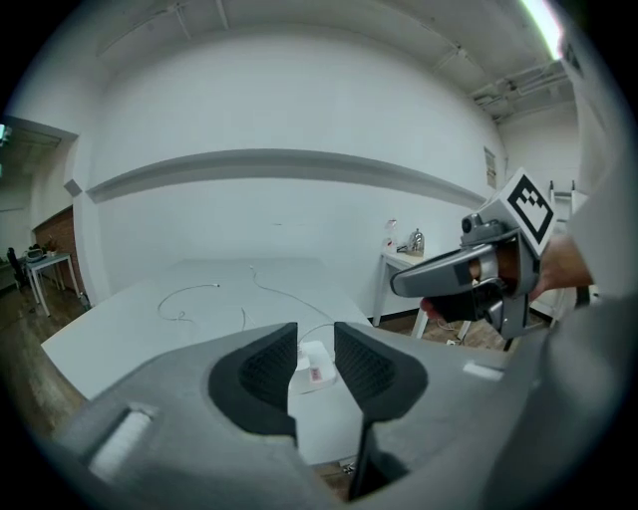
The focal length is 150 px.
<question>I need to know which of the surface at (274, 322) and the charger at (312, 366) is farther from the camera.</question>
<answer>The surface at (274, 322)</answer>
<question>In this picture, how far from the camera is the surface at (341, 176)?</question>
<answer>1103 mm</answer>
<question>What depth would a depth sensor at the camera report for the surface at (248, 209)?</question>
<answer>1060 mm</answer>
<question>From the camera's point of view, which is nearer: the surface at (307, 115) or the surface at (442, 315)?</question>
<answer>The surface at (442, 315)</answer>
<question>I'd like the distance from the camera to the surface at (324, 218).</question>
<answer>1154 mm</answer>
